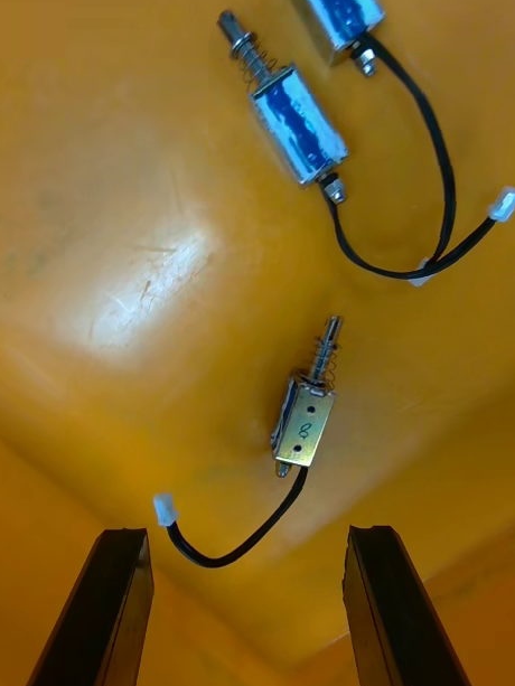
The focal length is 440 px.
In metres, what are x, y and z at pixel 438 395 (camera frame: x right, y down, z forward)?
(0.066, 0.019, 0.162)

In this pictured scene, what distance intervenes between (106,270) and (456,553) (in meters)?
0.178

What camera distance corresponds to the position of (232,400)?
0.532ft

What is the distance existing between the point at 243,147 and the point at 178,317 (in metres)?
0.060

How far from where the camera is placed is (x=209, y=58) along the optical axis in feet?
0.421

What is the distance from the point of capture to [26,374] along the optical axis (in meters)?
0.159

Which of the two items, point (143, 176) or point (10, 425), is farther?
point (10, 425)

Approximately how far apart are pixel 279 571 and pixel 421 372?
0.103 m

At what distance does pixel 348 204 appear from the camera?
141 millimetres

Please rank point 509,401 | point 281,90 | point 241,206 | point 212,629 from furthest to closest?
point 212,629 > point 509,401 > point 241,206 > point 281,90

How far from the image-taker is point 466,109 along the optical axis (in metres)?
0.132

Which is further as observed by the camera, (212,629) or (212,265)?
(212,629)

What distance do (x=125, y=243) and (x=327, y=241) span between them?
0.067m

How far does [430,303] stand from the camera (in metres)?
0.151

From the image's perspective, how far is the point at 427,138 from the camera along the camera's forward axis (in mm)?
135

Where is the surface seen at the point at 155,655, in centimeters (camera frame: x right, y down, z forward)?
(-3.9, 11.8, 16.6)

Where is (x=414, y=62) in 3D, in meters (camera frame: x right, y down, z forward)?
(0.047, -0.084, 0.129)

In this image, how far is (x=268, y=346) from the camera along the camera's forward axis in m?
0.156

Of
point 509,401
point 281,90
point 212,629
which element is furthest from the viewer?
point 212,629

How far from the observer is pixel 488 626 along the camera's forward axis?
6.41 inches

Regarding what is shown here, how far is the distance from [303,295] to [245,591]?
0.431 feet

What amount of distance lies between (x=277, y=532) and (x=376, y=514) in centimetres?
4.1

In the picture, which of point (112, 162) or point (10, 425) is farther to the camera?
point (10, 425)
